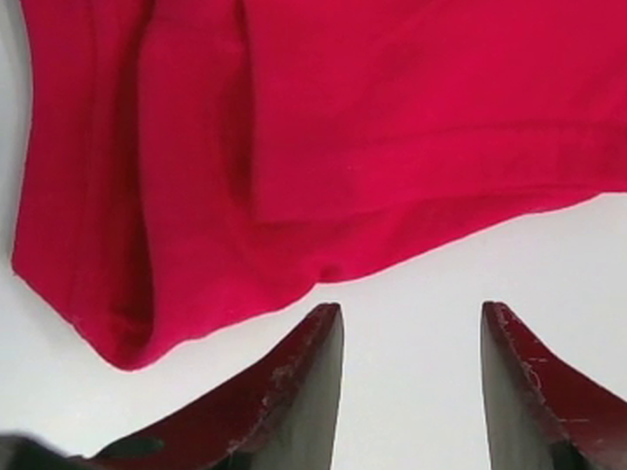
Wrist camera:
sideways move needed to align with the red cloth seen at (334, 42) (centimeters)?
1.9cm to the left
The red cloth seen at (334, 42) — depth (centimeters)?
19.1cm
